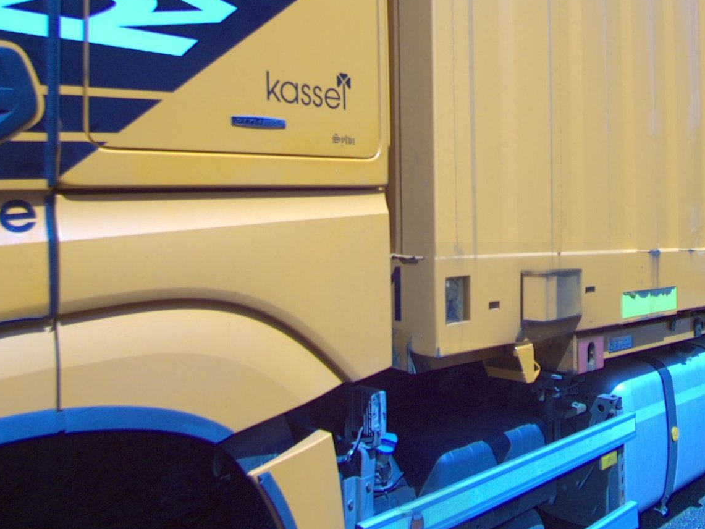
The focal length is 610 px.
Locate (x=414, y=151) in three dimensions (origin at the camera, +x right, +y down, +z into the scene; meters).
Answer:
(0.21, -0.37, 2.03)

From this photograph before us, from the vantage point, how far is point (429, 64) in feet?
5.49

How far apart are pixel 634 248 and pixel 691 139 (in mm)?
723

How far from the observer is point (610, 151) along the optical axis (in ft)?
7.46

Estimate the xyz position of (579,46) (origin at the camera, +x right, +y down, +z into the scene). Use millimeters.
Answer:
(722, -664, 1873)

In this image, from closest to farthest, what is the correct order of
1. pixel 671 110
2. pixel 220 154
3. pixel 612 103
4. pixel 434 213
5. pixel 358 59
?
pixel 358 59 → pixel 220 154 → pixel 434 213 → pixel 612 103 → pixel 671 110

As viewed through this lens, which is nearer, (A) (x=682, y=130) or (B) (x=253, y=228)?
(B) (x=253, y=228)

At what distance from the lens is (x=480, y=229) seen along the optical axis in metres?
2.11

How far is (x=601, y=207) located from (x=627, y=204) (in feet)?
1.29

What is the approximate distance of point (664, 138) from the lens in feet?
8.52

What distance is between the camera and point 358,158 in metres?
1.58

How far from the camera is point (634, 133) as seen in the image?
7.89 ft

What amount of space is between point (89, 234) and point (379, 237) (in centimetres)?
91

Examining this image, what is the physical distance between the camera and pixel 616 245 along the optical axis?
2302 millimetres

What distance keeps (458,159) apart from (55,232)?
1.06 meters

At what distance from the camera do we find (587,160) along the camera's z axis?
197 cm

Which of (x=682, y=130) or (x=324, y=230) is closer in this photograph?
(x=324, y=230)

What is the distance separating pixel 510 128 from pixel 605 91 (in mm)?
417

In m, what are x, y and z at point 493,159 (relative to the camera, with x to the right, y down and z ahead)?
(0.49, -0.35, 2.11)

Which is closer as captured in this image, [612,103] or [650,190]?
[612,103]

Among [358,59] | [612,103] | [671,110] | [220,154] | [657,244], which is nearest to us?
[358,59]

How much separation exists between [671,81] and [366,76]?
1.78 meters

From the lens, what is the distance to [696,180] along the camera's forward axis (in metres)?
2.74
